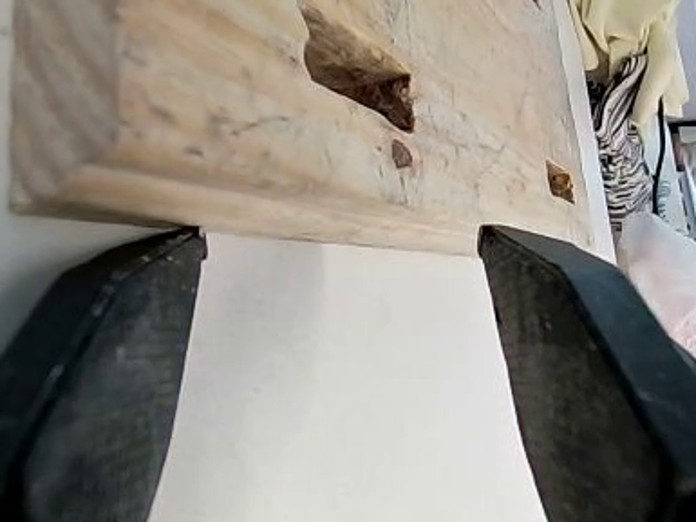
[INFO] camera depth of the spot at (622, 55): 45 centimeters.
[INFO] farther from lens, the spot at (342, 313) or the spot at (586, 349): The spot at (342, 313).
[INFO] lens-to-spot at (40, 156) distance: 7 centimeters.
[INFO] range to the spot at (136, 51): 6 centimeters.
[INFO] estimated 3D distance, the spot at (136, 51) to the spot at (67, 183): 2 centimeters.
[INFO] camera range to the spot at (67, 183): 7 centimeters.
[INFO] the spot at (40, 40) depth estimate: 7 centimeters.
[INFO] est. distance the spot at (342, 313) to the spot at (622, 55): 44 centimeters.
